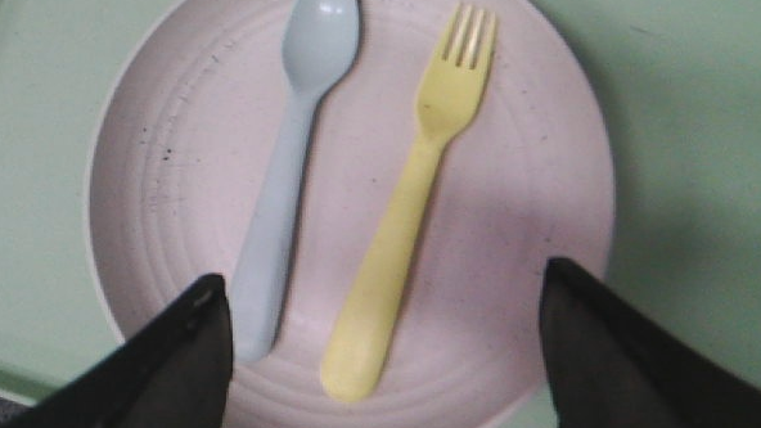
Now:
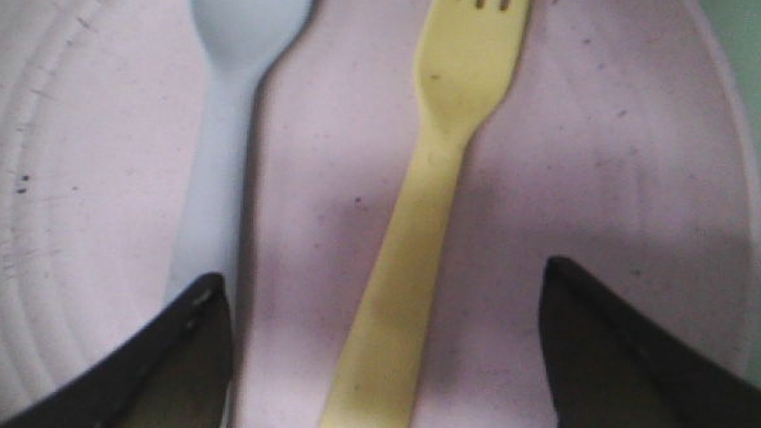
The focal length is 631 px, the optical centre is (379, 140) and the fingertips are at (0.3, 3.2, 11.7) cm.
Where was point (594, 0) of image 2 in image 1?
[528, 67]
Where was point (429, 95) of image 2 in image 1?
[423, 117]
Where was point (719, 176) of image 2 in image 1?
[597, 177]
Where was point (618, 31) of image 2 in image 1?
[543, 87]
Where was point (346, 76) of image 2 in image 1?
[372, 102]
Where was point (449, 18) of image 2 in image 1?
[438, 71]
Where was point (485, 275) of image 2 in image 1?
[450, 235]
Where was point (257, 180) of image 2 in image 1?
[311, 163]
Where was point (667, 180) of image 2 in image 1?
[568, 180]
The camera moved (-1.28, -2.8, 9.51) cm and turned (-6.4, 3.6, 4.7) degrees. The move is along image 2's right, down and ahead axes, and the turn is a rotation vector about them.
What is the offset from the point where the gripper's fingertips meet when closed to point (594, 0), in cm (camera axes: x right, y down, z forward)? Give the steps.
In image 1: (528, 67)
Lens distortion: small
Corrected for the turn = (528, 67) rotated by (6.4, -3.6, -4.7) degrees = (480, -15)
Parallax in x = 480 − 594 = -114 px
Pixels from centre = 480 − 379 = 101 px
Depth = (focal length × move right − pixels from centre × move ahead) / parallax = (631 × (-1.28) − 101 × 9.51) / (-114) = (-807.68 − 960.51) / (-114) = -1768.19 / (-114) = 15.5 cm
Right of the camera = (x − centre x) × depth / focal length = (594 − 379) × 15.5 / 631 = 5.3 cm
Down from the camera = (y − centre y) × depth / focal length = (0 − 140) × 15.5 / 631 = -3.4 cm
From the fingertips = (right, down, depth) − fingertips = (5.3, -3.4, 15.5) − (0.3, 3.2, 11.7) = (5.0, -6.6, 3.8) cm
Would closing now pinch that exact spot? no
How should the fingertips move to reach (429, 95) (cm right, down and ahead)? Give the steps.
In image 1: (423, 117)
Lens distortion: small
Corrected for the turn = (423, 117) rotated by (6.4, -3.6, -4.7) degrees = (379, 44)
Parallax in y = 44 − 95 = -51 px
Pixels from centre = 44 − 140 = -96 px
Depth = (focal length × move down − pixels from centre × move ahead) / parallax = (631 × (-2.8) − (-96) × 9.51) / (-51) = (-1766.8 − (-912.96)) / (-51) = -853.84 / (-51) = 16.7 cm
Right of the camera = (x − centre x) × depth / focal length = (429 − 379) × 16.7 / 631 = 1.3 cm
Down from the camera = (y − centre y) × depth / focal length = (95 − 140) × 16.7 / 631 = -1.2 cm
From the fingertips = (right, down, depth) − fingertips = (1.3, -1.2, 16.7) − (0.3, 3.2, 11.7) = (1.0, -4.4, 5.0) cm
Would closing now pinch that exact spot? no
